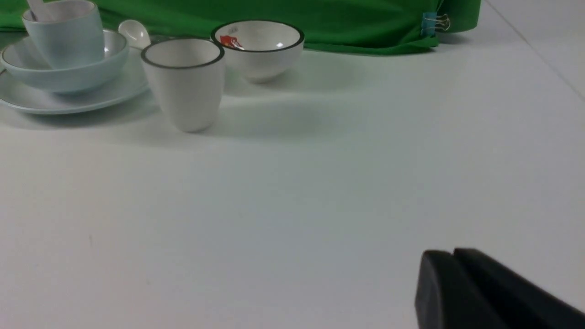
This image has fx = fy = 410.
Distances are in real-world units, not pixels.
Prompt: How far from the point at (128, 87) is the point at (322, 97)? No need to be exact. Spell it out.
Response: Nine inches

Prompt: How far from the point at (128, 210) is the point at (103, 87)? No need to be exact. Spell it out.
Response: Eight inches

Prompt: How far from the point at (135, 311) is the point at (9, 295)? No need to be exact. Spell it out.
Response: Three inches

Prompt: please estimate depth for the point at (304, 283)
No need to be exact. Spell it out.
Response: Eleven inches

